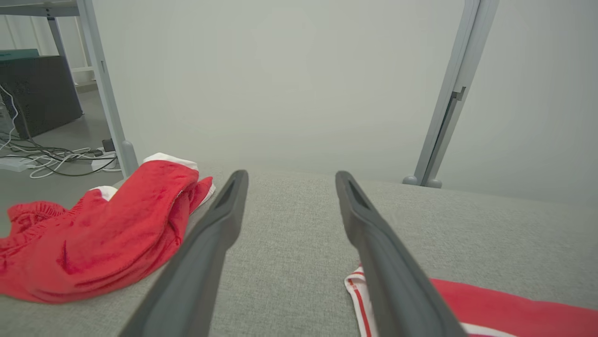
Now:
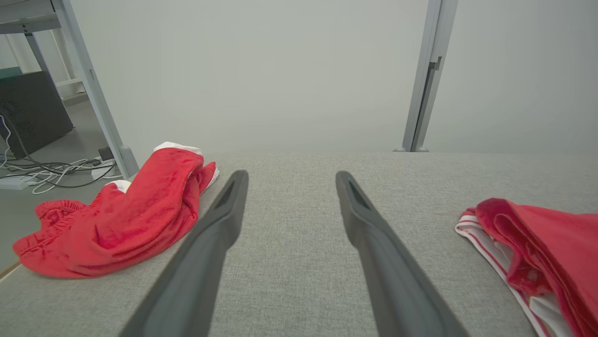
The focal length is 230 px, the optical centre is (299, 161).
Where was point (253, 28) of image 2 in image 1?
[272, 38]
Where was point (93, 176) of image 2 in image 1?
[93, 166]
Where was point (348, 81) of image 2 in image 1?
[364, 102]
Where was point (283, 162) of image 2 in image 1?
[286, 184]
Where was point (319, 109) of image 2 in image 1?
[331, 127]
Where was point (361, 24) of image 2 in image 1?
[384, 45]
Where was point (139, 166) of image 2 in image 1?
[139, 163]
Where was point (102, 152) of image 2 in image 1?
[105, 143]
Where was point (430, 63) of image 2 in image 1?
[453, 93]
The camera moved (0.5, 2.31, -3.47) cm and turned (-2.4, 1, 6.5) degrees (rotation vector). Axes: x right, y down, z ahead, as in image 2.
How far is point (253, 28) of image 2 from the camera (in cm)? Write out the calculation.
Same point in image 1: (272, 38)
Lens distortion: small
With the camera's turn undone = (272, 38) rotated by (2.4, -1, -6.5) degrees = (253, 29)
Shift in y = 29 - 28 = 1 px, too small to triangulate
Estimated depth: about 60.8 cm
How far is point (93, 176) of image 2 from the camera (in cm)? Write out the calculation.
Same point in image 1: (93, 166)
Lens distortion: too large to triangulate
Estimated depth: about 110.3 cm
